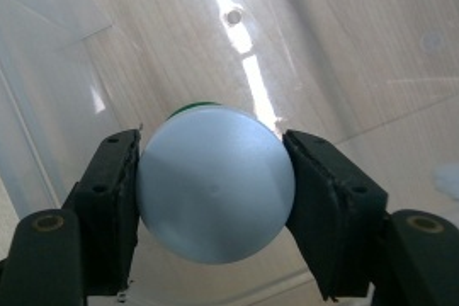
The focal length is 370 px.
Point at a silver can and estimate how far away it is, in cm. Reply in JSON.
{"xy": [215, 182], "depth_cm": 8.4}
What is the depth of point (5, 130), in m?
0.18
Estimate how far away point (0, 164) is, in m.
0.18
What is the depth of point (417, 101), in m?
0.17
